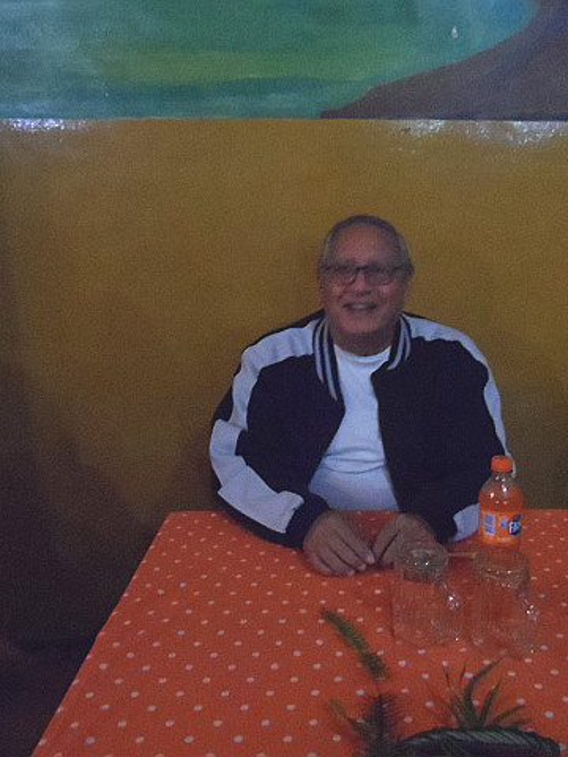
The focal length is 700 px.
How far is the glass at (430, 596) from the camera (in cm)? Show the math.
Edges: (426, 544), (425, 648)
Actual size: about 13.5 cm
Size in pixels = sqrt((426 - 425)^2 + (648 - 544)^2) = 104 px
Depth = focal length * actual size / size in pixels = 700 * 13.5 / 104 = 90.9 cm
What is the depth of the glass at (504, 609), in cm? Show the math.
Edges: (506, 548), (501, 655)
Actual size: about 13.6 cm
Size in pixels = sqrt((506 - 501)^2 + (655 - 548)^2) = 107 px
Depth = focal length * actual size / size in pixels = 700 * 13.6 / 107 = 89.0 cm
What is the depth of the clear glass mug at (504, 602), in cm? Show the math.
Edges: (504, 548), (504, 655)
Actual size: about 13.7 cm
Size in pixels = 655 - 548 = 107 px
Depth = focal length * actual size / size in pixels = 700 * 13.7 / 107 = 89.6 cm
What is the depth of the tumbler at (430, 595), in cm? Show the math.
Edges: (426, 544), (426, 648)
Actual size: about 13.5 cm
Size in pixels = 648 - 544 = 104 px
Depth = focal length * actual size / size in pixels = 700 * 13.5 / 104 = 90.9 cm
